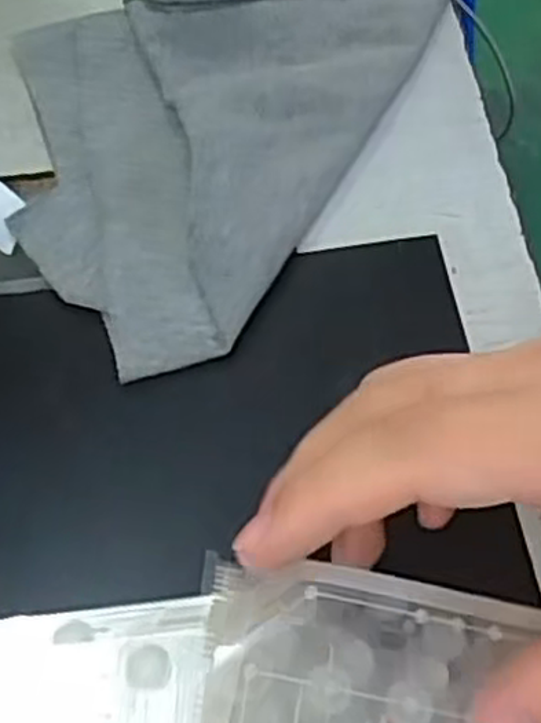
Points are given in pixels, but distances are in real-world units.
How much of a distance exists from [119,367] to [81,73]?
13.6cm

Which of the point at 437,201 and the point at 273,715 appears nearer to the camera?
the point at 273,715

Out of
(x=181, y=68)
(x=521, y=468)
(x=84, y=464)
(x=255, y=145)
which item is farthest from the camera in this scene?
(x=181, y=68)

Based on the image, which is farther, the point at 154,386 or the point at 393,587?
the point at 154,386

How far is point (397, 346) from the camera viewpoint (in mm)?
301

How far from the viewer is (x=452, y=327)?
0.991 feet

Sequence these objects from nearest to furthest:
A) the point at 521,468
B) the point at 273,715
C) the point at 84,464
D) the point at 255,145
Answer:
the point at 521,468
the point at 273,715
the point at 84,464
the point at 255,145

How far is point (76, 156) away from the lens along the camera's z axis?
1.099 ft

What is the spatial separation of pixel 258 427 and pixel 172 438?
0.03 meters

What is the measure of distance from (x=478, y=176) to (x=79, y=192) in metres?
0.15

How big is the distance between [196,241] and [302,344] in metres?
0.05

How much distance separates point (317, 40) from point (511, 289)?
0.13 m

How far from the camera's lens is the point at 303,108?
0.32 meters

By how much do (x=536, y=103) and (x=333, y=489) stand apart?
141.0 cm

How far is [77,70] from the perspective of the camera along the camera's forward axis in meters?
0.36

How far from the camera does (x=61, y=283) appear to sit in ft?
1.01

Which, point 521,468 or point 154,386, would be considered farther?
point 154,386

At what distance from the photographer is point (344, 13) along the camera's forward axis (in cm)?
35.3

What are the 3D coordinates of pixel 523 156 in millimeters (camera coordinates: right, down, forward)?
(417, -338, 1455)

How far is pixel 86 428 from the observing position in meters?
0.29

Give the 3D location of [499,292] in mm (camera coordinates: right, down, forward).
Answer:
(77, -24, 306)

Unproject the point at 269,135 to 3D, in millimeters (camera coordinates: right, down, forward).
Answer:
(0, -81, 317)

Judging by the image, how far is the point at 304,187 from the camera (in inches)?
12.36
